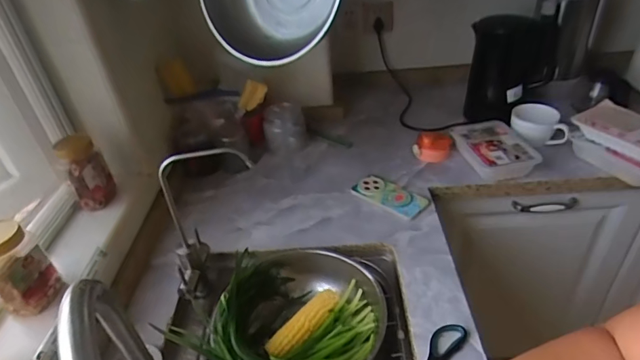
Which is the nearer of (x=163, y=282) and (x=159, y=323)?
(x=159, y=323)

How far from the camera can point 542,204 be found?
97.2 cm

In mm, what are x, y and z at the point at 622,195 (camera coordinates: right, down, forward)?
(681, 34, 953)

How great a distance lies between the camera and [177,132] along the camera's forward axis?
1059 millimetres

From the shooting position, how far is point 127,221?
2.707 feet

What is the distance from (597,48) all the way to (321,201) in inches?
36.46

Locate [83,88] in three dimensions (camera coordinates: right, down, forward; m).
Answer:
(-0.453, -0.176, 0.808)

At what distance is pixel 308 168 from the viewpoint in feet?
3.424

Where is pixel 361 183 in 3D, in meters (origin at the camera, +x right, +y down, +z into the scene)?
(0.092, 0.008, 0.944)

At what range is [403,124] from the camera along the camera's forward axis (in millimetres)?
1169

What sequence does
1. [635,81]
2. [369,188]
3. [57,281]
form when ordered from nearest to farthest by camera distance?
[57,281] < [369,188] < [635,81]

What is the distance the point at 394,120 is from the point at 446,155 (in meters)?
0.244

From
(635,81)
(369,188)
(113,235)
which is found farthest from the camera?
(635,81)

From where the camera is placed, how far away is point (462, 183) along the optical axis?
3.035 ft

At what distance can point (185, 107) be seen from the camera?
3.389 ft

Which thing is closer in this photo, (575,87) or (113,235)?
(113,235)

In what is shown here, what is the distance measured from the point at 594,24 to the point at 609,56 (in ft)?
0.592

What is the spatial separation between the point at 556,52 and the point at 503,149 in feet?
1.354

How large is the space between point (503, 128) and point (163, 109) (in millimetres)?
818

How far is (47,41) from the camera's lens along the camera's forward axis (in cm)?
76.0

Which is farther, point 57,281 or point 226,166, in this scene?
point 226,166

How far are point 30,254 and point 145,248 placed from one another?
23.7cm

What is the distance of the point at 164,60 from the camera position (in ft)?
3.163
